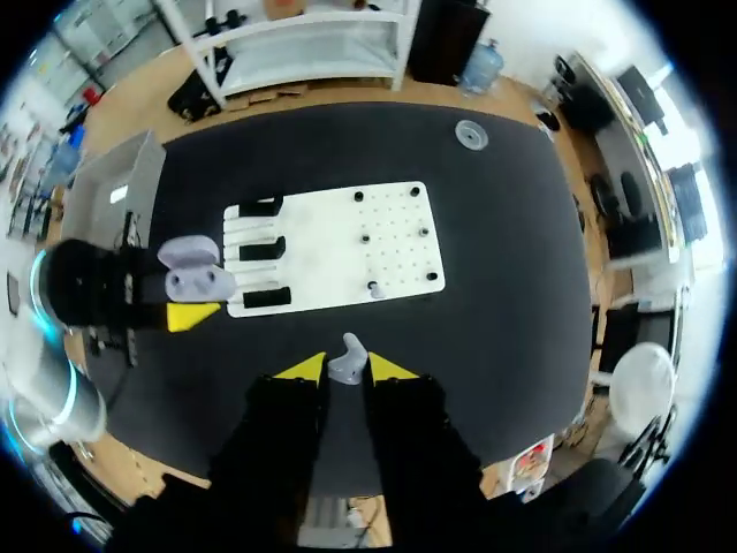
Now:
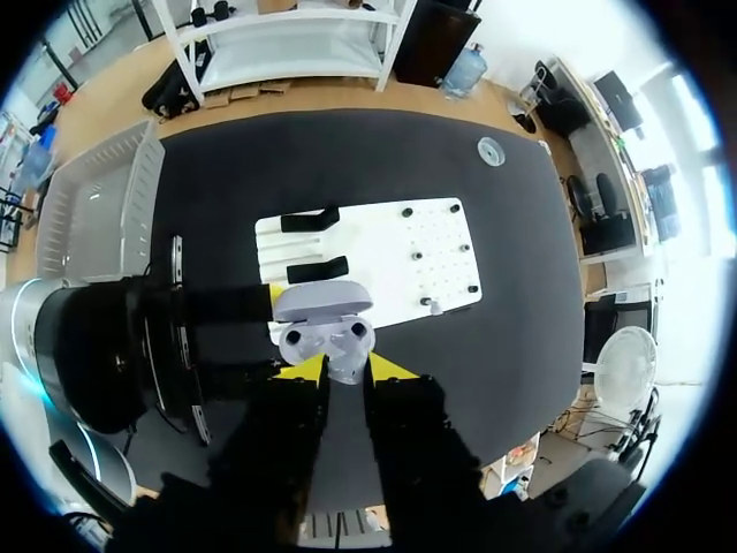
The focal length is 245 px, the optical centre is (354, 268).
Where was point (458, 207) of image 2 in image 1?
[419, 191]
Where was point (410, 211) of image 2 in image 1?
[361, 195]
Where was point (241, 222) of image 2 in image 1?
[214, 211]
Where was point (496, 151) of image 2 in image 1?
[479, 134]
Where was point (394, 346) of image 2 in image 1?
[338, 330]
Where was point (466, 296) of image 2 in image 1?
[425, 284]
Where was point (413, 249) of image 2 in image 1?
[363, 232]
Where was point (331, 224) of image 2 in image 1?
[279, 208]
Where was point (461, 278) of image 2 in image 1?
[418, 264]
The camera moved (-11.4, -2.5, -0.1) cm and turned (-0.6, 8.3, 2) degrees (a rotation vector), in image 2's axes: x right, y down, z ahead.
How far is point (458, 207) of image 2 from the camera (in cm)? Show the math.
Match in image 1: (419, 191)
Lens distortion: too large to triangulate
Depth by eye ≈ 32.8 cm
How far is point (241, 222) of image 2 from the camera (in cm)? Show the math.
Match in image 1: (214, 211)
Lens distortion: too large to triangulate
Depth by eye ≈ 29.2 cm
